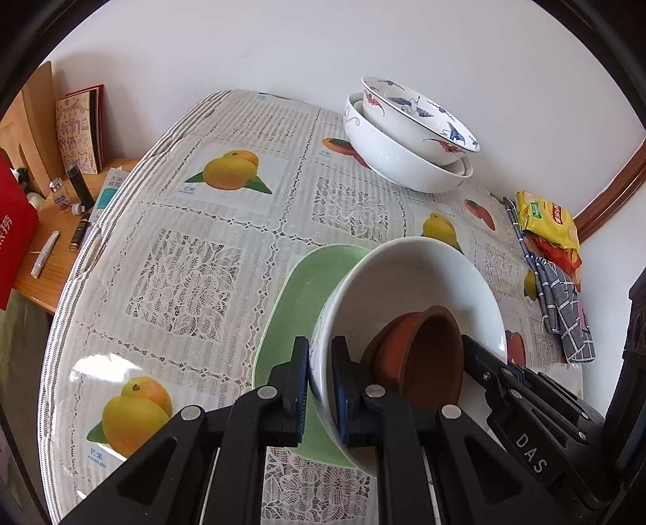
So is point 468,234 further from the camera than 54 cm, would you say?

no

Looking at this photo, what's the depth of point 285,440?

6.5 cm

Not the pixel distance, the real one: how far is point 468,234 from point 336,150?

21.1 cm

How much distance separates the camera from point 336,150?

29.2 cm

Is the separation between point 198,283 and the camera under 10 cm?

no

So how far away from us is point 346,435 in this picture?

6.6 cm

